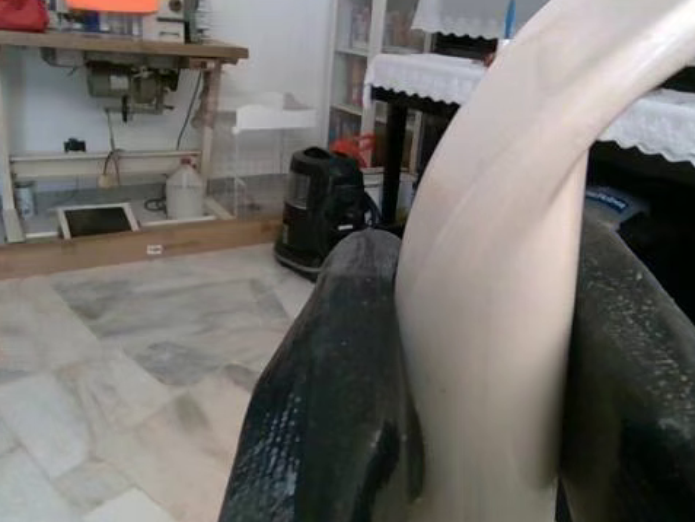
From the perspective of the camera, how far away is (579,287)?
67 millimetres

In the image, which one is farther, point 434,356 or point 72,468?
point 72,468

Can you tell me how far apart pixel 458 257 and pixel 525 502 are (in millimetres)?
36

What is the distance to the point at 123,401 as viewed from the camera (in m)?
1.288

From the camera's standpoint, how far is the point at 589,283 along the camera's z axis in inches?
2.67

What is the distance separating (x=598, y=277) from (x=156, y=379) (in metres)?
1.406

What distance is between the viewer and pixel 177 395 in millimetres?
1322

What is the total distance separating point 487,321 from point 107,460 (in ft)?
4.011

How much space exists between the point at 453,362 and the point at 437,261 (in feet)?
0.037

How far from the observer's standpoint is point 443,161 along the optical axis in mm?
67

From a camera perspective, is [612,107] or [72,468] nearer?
[612,107]

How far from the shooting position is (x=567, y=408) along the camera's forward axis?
0.225 ft

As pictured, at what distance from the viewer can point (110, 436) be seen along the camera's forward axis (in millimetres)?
1191

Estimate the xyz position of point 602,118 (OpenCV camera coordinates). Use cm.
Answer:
(2.8, -1.6, 6.3)

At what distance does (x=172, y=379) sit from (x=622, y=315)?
140.3 cm

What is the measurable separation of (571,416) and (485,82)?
0.040 metres

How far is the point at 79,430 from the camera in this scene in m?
1.197

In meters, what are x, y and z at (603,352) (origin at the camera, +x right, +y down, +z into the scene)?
(0.027, 0.010, 0.062)

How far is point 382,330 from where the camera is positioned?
0.224 feet

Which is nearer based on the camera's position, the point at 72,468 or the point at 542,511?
the point at 542,511

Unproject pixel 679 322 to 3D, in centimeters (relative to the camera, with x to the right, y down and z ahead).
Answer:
(3.8, 0.7, 6.6)
